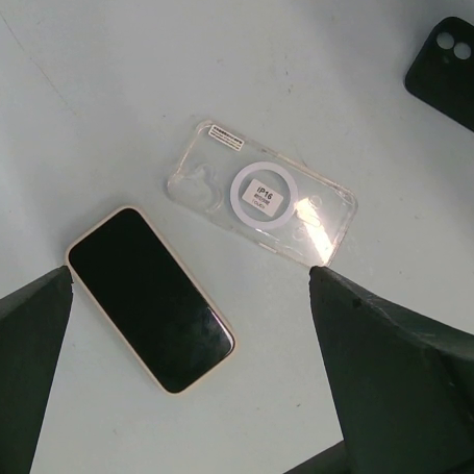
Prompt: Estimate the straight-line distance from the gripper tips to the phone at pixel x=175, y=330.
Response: around 189 millimeters

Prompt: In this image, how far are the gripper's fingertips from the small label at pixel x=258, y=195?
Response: around 201 millimeters

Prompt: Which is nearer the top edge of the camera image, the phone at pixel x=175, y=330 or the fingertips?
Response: the fingertips

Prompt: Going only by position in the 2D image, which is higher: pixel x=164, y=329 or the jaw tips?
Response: the jaw tips

